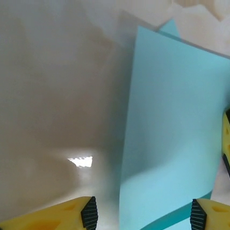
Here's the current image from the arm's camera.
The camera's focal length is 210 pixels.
- the paper at pixel column 178, row 134 ahead of fingertips along the approach axis: 1.6 in
- planar end effector move to the paper at pixel column 178, row 134: 0.8 in to the right / 0.6 in up
